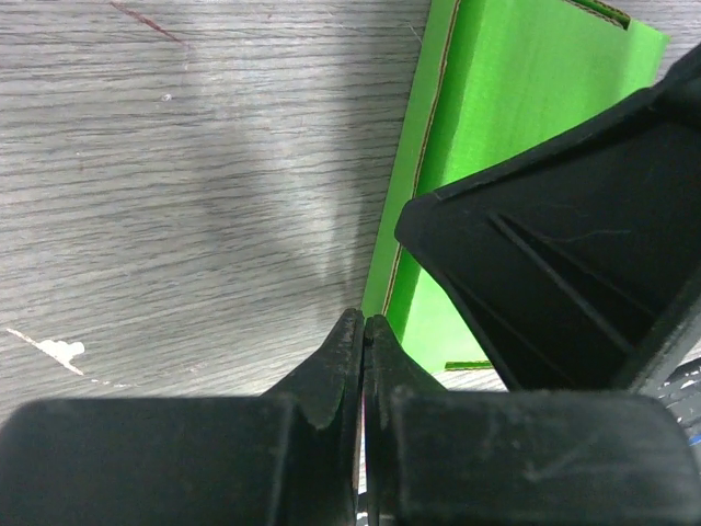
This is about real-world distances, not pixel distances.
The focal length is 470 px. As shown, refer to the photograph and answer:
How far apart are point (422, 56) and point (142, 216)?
0.318ft

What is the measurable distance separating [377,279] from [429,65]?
0.232 ft

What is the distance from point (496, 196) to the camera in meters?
0.107

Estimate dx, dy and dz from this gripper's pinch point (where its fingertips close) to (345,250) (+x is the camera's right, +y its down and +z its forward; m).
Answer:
(-0.005, -0.023, 0.015)

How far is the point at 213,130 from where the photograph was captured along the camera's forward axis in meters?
0.135

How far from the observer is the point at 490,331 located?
4.13 inches

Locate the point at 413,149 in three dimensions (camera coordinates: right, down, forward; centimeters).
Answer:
(2.0, -3.6, 14.9)

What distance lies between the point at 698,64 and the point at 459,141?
74mm

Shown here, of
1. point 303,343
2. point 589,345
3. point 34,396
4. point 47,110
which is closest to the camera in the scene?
point 589,345

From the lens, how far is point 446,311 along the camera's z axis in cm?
15.9

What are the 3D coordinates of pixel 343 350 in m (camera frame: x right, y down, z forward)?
(-0.001, 0.020, 0.107)

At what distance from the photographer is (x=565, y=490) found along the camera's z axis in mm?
29

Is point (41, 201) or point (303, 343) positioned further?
point (303, 343)

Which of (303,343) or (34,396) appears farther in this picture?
(303,343)

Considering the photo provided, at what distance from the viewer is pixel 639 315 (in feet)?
0.265

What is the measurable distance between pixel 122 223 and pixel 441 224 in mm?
88

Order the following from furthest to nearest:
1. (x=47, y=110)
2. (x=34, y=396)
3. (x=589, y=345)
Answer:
(x=34, y=396) → (x=47, y=110) → (x=589, y=345)

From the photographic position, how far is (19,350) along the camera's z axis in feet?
0.441

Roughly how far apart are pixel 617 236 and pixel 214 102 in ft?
0.350

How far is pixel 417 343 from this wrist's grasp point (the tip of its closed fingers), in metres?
0.023

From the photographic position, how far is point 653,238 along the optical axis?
79 millimetres

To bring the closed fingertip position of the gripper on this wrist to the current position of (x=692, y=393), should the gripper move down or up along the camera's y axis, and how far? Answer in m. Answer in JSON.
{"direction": "down", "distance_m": 0.066}

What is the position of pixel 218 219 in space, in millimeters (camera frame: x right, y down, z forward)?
(-39, -13, 144)

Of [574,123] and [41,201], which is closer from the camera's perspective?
[41,201]

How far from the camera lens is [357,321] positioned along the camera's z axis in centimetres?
13.2

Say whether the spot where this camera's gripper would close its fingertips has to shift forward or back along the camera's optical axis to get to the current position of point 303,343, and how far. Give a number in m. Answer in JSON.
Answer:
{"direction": "forward", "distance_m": 0.021}
